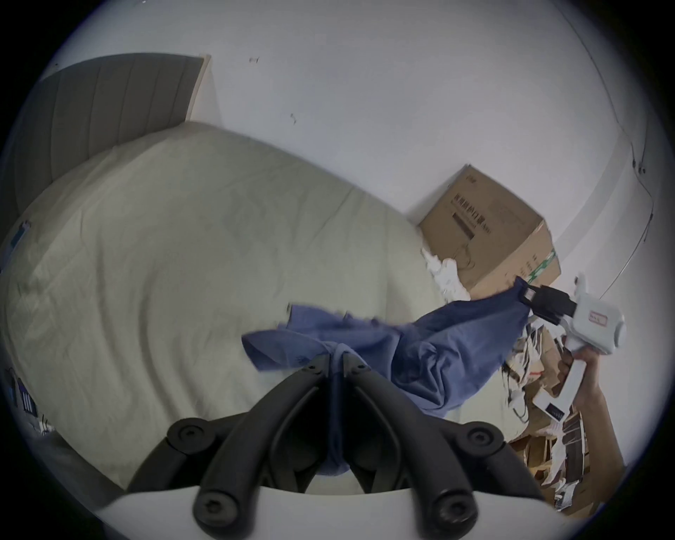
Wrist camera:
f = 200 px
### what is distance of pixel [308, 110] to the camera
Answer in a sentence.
I'd estimate 30 inches.

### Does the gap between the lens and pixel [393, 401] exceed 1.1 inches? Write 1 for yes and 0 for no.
1

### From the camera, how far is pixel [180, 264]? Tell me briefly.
Somewhere near 10 inches.

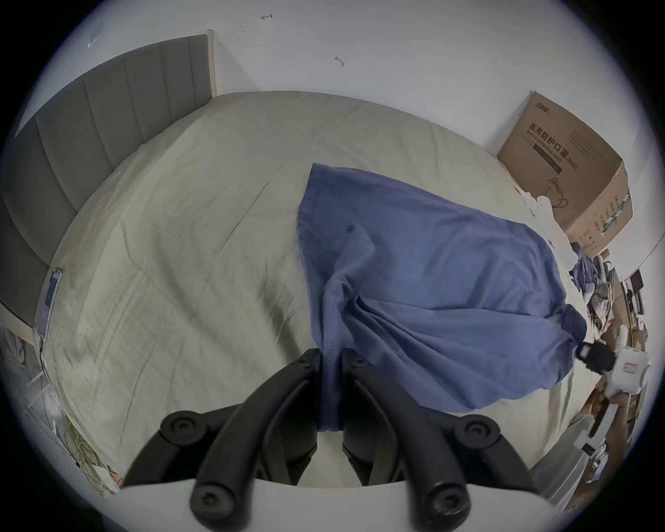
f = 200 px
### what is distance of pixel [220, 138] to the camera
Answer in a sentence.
I'd estimate 13 inches.

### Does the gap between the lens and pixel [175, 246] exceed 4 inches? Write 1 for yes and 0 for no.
1

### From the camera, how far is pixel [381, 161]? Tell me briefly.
Somewhere near 13 inches.

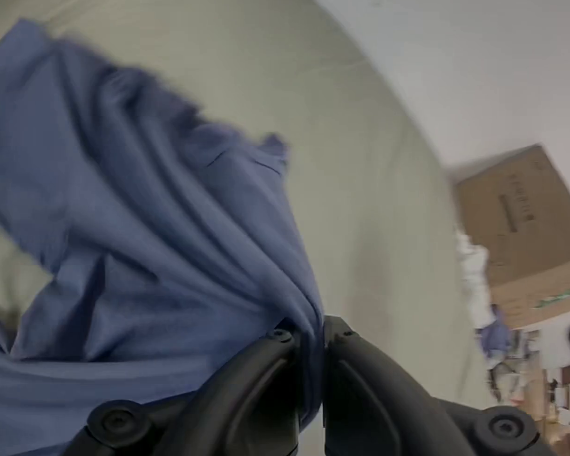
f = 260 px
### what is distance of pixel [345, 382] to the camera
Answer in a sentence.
I'd estimate 3 inches.

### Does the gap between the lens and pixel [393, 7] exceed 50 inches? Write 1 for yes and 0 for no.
0

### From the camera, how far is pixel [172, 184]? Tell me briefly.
Somewhere near 7 inches.

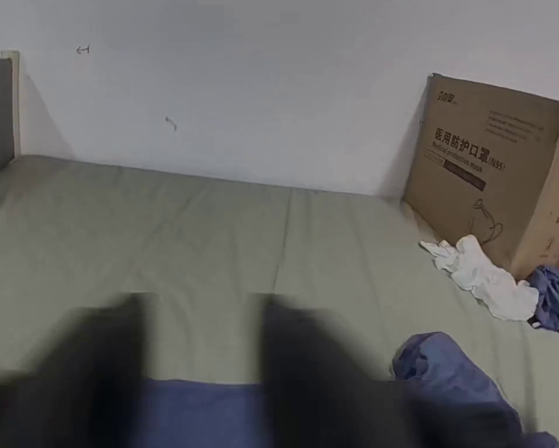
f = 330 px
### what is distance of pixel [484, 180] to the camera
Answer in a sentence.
I'd estimate 35 inches.

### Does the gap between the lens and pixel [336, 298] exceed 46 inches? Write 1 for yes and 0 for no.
0

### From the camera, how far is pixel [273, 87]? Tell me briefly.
Somewhere near 41 inches.

